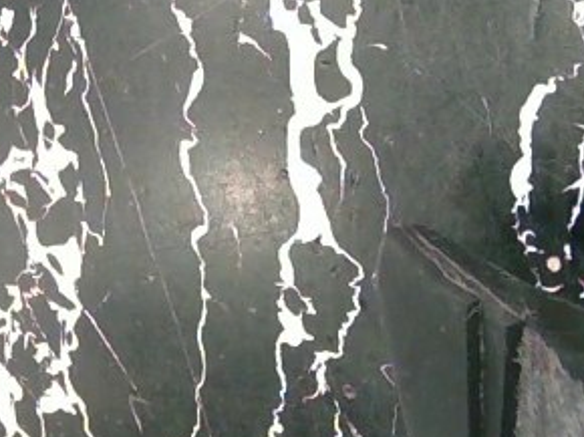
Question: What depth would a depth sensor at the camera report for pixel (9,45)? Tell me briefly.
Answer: It's 248 millimeters away.

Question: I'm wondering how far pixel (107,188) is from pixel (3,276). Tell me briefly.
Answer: I get 69 millimeters.

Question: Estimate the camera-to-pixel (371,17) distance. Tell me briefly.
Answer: Close to 175 millimeters.

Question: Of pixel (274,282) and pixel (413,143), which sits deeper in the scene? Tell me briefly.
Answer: Pixel (274,282) is the farther one.

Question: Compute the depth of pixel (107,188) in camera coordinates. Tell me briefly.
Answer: Around 235 millimeters.

